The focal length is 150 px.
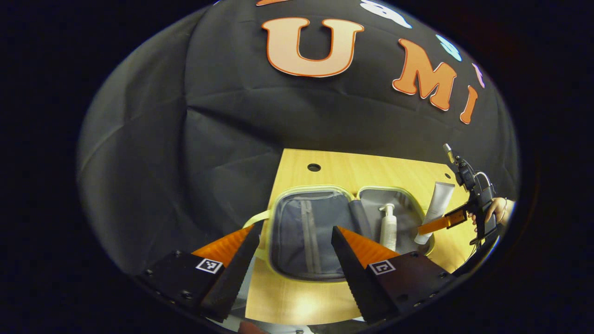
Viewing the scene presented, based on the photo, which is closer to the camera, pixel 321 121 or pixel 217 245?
pixel 217 245

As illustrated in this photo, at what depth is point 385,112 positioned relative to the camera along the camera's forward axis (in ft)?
1.46

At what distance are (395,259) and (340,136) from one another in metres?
0.58

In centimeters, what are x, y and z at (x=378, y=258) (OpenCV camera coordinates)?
(6.9, 8.4, 8.9)

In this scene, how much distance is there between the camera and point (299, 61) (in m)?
0.35

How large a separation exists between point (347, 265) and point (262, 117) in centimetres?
60.2

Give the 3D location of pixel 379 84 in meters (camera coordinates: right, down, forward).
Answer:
(0.280, -0.329, 0.362)

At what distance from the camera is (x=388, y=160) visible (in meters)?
0.66

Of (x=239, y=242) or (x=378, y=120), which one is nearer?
(x=239, y=242)

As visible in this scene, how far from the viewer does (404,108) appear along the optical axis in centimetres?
40.4

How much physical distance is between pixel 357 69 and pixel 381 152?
1.436ft

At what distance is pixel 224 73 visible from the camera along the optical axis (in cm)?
38.6

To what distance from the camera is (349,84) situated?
1.293 ft

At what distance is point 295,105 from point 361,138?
0.31 metres

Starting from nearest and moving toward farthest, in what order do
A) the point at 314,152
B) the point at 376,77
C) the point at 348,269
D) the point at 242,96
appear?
the point at 348,269 → the point at 376,77 → the point at 242,96 → the point at 314,152

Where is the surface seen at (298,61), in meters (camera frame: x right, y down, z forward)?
(0.006, -0.393, 0.351)

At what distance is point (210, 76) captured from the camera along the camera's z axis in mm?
384

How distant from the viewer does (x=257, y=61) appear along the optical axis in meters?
0.36

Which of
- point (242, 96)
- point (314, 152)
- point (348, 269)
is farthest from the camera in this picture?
point (314, 152)

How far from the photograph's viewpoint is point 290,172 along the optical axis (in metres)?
0.58

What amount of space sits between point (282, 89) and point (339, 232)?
0.52m

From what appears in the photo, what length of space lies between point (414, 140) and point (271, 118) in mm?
647
